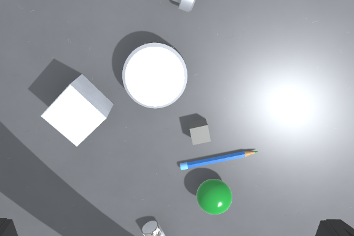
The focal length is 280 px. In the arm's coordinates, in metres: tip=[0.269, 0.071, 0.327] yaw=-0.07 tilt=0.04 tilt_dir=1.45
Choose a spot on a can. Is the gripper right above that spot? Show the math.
Can: at (155, 74)
Spot straight below the gripper: (163, 66)
Gap right in the image ≈ -0.010 m
Gap up in the image ≈ -0.011 m
Image right, in the arm's axes = (cos(yaw), sin(yaw)) = (cos(-0.07), sin(-0.07)) = (0.998, -0.070)
Image up, in the arm's axes = (-sin(yaw), cos(yaw)) = (0.070, 0.998)
Move = gap right * image right + gap up * image up = -0.010 * (0.998, -0.070) + (-0.011) * (0.070, 0.998) = (-0.011, -0.010) m
New position = tip + move = (0.269, 0.071) + (-0.011, -0.010) = (0.258, 0.061) m
Distance to move = sqrt((-0.011)^2 + (-0.010)^2) = 0.015 m
Lined up (within 0.02 m)? 0.015 < 0.02, so yes
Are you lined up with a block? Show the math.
Block: at (78, 110)
Spot straight below the gripper: (163, 66)
Gap right in the image ≈ -0.108 m
Gap up in the image ≈ -0.050 m
Image right, in the arm's axes = (cos(yaw), sin(yaw)) = (cos(-0.07), sin(-0.07)) = (0.998, -0.070)
Image up, in the arm's axes = (-sin(yaw), cos(yaw)) = (0.070, 0.998)
Move = gap right * image right + gap up * image up = -0.108 * (0.998, -0.070) + (-0.050) * (0.070, 0.998) = (-0.111, -0.042) m
New position = tip + move = (0.269, 0.071) + (-0.111, -0.042) = (0.158, 0.029) m
Distance to move = sqrt((-0.111)^2 + (-0.042)^2) = 0.119 m
Lined up (within 0.02 m)? 0.119 >= 0.02, so no
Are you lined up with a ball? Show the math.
Ball: at (214, 196)
Spot straight below the gripper: (163, 66)
Gap right in the image ≈ 0.077 m
Gap up in the image ≈ -0.191 m
Image right, in the arm's axes = (cos(yaw), sin(yaw)) = (cos(-0.07), sin(-0.07)) = (0.998, -0.070)
Image up, in the arm's axes = (-sin(yaw), cos(yaw)) = (0.070, 0.998)
Move = gap right * image right + gap up * image up = 0.077 * (0.998, -0.070) + (-0.191) * (0.070, 0.998) = (0.063, -0.196) m
New position = tip + move = (0.269, 0.071) + (0.063, -0.196) = (0.332, -0.125) m
Distance to move = sqrt(0.063^2 + (-0.196)^2) = 0.206 m
Lined up (within 0.02 m)? 0.206 >= 0.02, so no
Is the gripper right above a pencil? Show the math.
Pencil: at (215, 160)
Spot straight below the gripper: (163, 66)
Gap right in the image ≈ 0.083 m
Gap up in the image ≈ -0.150 m
Image right, in the arm's axes = (cos(yaw), sin(yaw)) = (cos(-0.07), sin(-0.07)) = (0.998, -0.070)
Image up, in the arm's axes = (-sin(yaw), cos(yaw)) = (0.070, 0.998)
Move = gap right * image right + gap up * image up = 0.083 * (0.998, -0.070) + (-0.150) * (0.070, 0.998) = (0.072, -0.156) m
New position = tip + move = (0.269, 0.071) + (0.072, -0.156) = (0.341, -0.085) m
Distance to move = sqrt(0.072^2 + (-0.156)^2) = 0.172 m
Lined up (within 0.02 m)? 0.172 >= 0.02, so no
